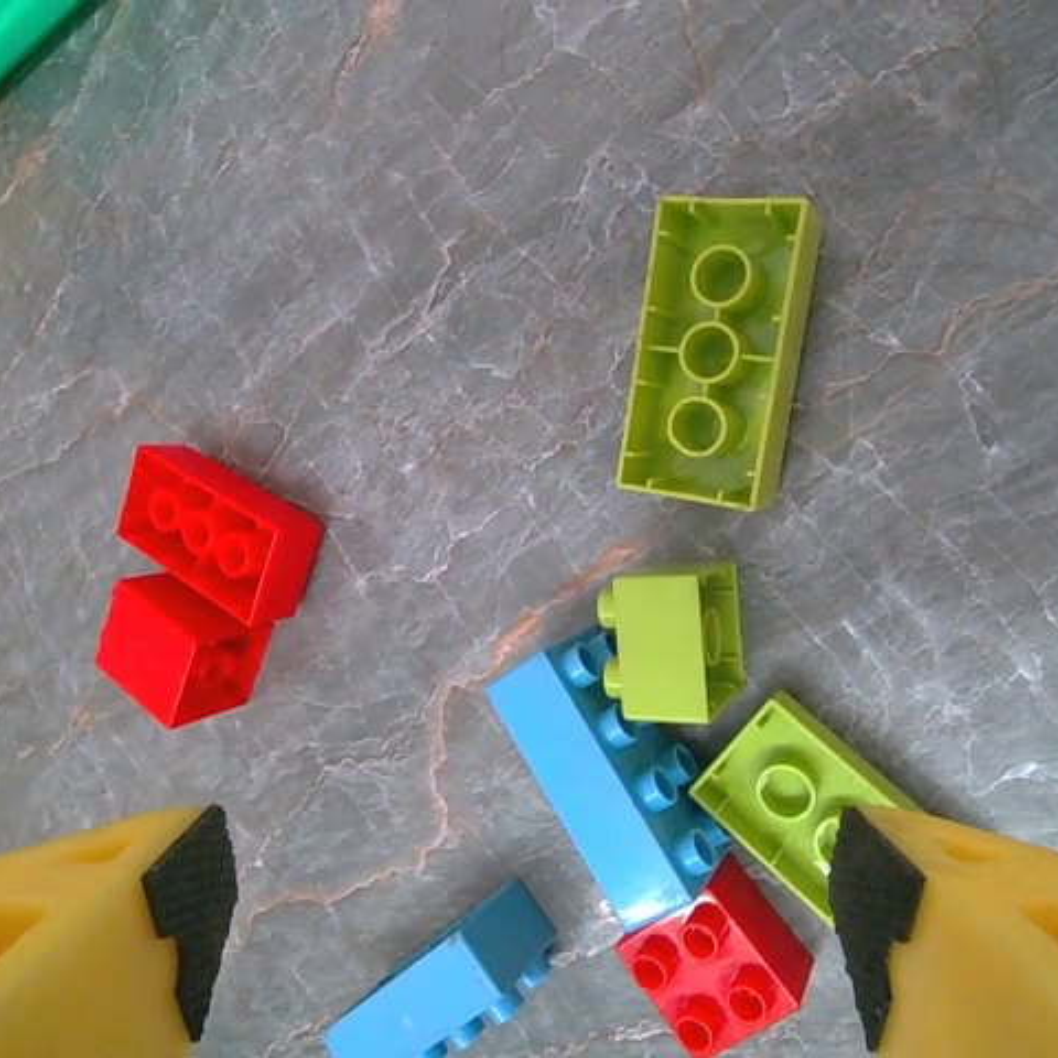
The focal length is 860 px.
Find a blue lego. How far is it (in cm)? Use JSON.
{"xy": [613, 776], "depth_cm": 19.0}
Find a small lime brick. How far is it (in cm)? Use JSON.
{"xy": [677, 666], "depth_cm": 18.1}
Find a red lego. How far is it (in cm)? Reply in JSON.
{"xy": [721, 964], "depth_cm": 19.6}
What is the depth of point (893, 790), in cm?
18.6
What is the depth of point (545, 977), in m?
0.240
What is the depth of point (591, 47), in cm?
21.3
